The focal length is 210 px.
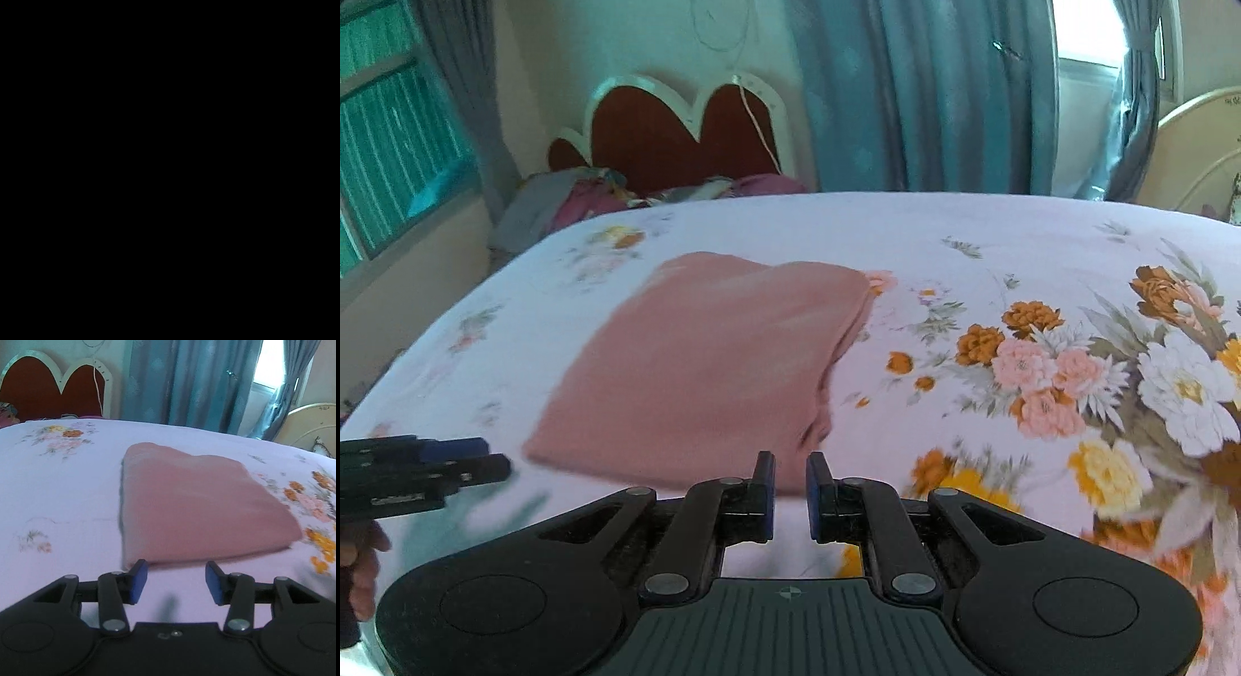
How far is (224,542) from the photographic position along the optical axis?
0.727ft

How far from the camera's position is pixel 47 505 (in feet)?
0.872

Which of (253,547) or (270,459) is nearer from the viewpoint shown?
(253,547)

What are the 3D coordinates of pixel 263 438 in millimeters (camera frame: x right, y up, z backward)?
(720, 535, -1414)

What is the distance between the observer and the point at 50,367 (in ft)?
3.537

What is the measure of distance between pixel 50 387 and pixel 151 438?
1.222m

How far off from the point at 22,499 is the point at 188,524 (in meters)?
0.248

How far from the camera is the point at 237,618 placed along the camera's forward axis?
0.203 ft

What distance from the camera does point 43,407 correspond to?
1.229m

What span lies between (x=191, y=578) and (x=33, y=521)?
0.210 metres

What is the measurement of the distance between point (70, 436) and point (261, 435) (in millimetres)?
1376

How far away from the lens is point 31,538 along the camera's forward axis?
0.213 m

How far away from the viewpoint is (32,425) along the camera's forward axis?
1.796ft

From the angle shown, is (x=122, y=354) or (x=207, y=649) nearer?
(x=207, y=649)

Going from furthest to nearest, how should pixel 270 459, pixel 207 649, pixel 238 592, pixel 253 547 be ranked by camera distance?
pixel 270 459, pixel 253 547, pixel 238 592, pixel 207 649

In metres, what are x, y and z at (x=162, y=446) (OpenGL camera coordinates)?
(-0.012, 0.122, -0.407)

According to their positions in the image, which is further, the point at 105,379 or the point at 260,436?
the point at 260,436

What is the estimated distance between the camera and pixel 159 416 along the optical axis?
1349mm

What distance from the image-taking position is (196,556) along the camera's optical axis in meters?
0.206

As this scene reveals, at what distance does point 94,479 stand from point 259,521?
0.267 m

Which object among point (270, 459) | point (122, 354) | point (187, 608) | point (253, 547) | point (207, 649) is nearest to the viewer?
point (207, 649)

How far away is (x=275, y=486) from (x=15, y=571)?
0.489 meters

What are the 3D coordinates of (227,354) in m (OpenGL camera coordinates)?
(0.376, 1.022, -1.071)
